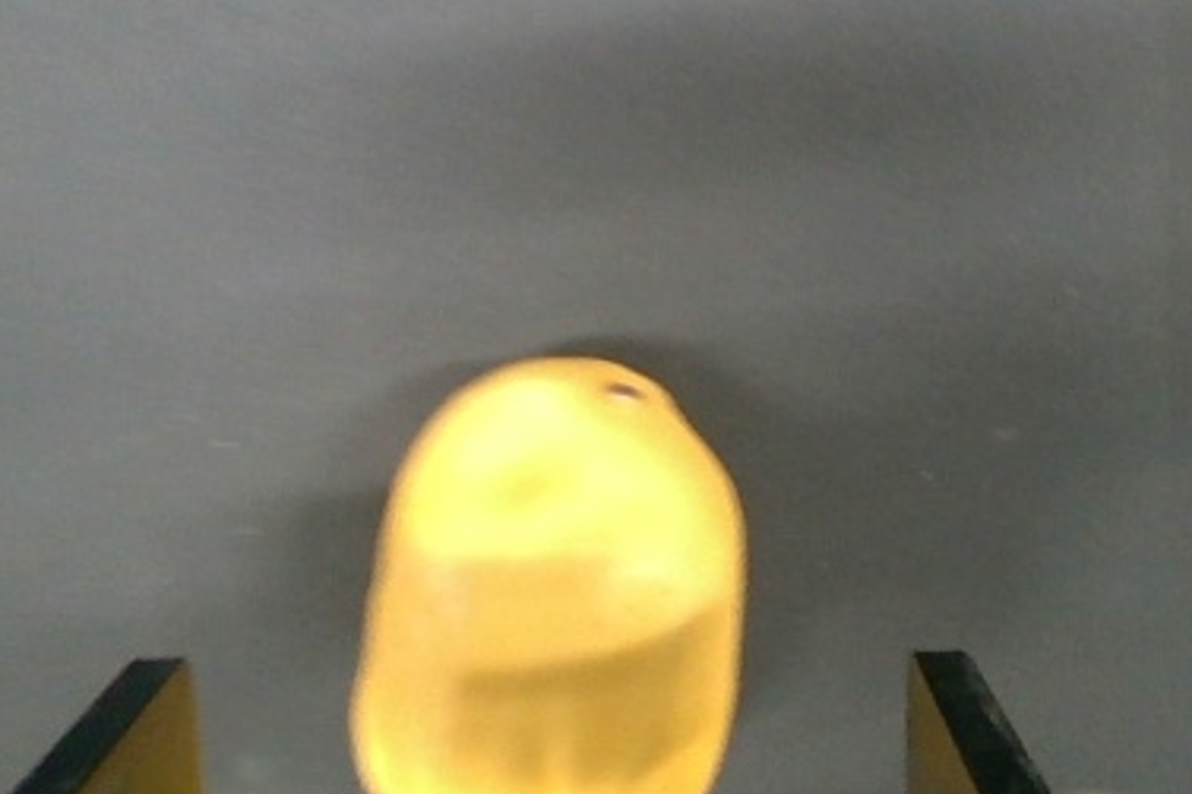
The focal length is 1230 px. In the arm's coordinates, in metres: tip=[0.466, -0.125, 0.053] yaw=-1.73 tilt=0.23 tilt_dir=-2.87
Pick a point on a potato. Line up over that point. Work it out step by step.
Potato: pixel (551, 627)
Spot straight below the gripper: (551, 666)
Error right in the image ≈ 0.000 m
Error up in the image ≈ 0.006 m
Image right, in the arm's axes = (cos(yaw), sin(yaw)) = (cos(-1.73), sin(-1.73)) = (-0.159, -0.987)
Image up, in the arm's axes = (-sin(yaw), cos(yaw)) = (0.987, -0.159)
Move = error right × image right + error up × image up = 0.000 × (-0.159, -0.987) + 0.006 × (0.987, -0.159) = (0.006, -0.001) m
New position = tip + move = (0.466, -0.125) + (0.006, -0.001) = (0.472, -0.126) m
Distance to move = √(0.006² + (-0.001)²) = 0.006 m
Lined up already (within 0.02 m)? 0.006 < 0.02, so yes
